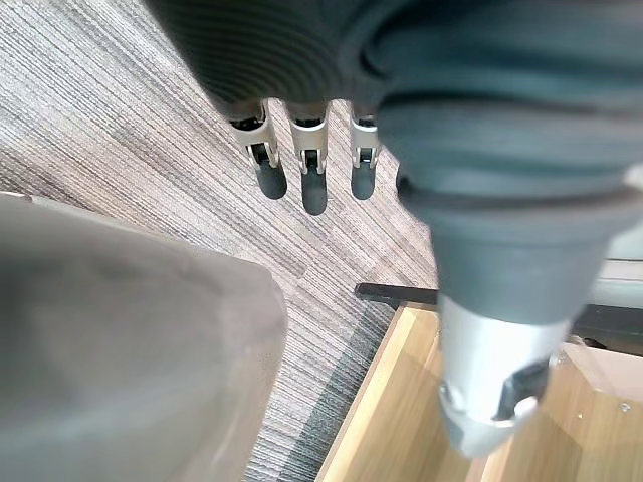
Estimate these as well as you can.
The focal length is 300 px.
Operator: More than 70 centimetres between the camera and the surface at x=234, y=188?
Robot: no
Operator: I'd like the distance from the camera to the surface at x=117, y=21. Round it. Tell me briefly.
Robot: It's about 35 centimetres away.
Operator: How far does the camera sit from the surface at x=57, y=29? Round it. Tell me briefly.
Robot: Around 32 centimetres.
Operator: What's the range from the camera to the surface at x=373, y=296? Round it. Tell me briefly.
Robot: It's roughly 50 centimetres from the lens.
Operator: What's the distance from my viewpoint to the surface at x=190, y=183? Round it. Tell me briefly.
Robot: 39 centimetres, roughly.
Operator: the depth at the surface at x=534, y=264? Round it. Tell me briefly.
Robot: The camera is 5 centimetres from the surface at x=534, y=264.
